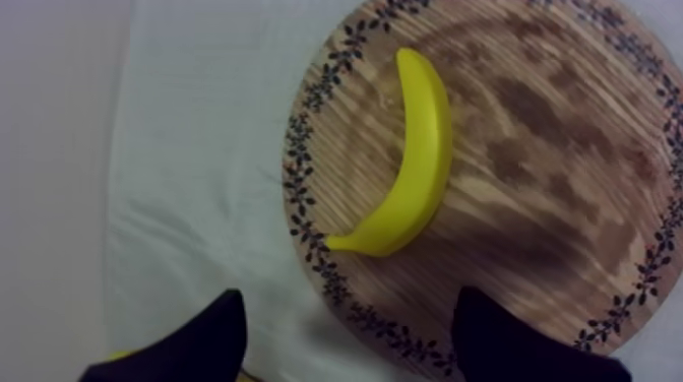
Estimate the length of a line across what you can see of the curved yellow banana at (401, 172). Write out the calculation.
Actual span ≈ 14.6 cm
Edges: (370, 255), (438, 76)
Span in the image = √((438 - 370)² + (255 - 76)²) = 191 px
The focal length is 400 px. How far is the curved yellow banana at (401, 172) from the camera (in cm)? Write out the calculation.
Depth = focal length × actual span / span in the image = 400 × 14.6 / 191 = 30.6 cm
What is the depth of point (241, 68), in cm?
36.6
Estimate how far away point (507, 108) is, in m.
0.265
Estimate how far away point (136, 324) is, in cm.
48.0
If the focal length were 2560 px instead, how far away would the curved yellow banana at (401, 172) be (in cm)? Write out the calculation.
Depth = focal length × actual span / span in the image = 2560 × 14.6 / 191 = 195.7 cm
